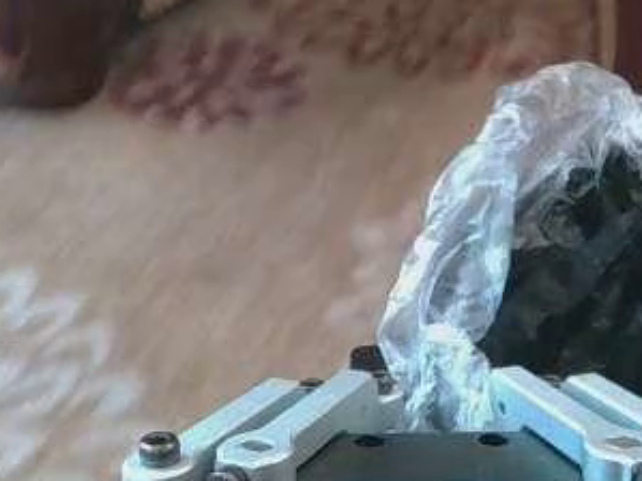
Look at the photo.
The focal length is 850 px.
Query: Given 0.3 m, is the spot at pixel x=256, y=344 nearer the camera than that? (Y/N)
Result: N
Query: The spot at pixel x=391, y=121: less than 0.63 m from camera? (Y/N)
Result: N
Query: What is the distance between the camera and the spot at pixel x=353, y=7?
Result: 1.079 m
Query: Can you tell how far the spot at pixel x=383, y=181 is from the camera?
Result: 0.769 m
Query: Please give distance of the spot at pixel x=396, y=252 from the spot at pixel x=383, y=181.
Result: 0.100 m
